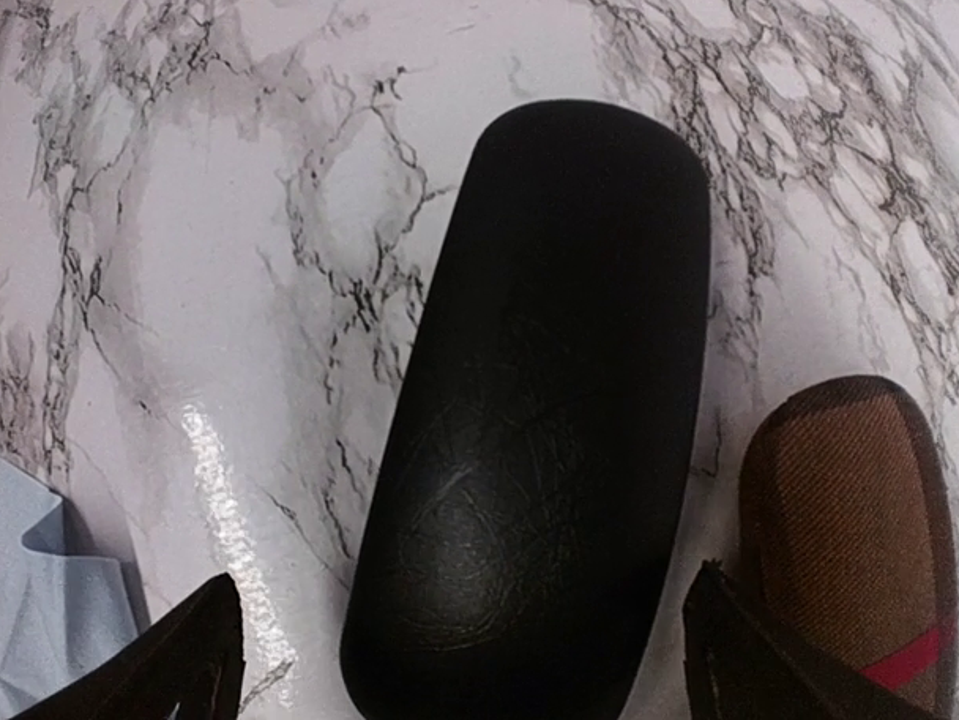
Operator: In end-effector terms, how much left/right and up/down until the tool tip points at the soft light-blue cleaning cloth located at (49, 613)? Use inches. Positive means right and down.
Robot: (-4.2, 0.8)
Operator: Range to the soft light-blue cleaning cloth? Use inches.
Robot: 3.9
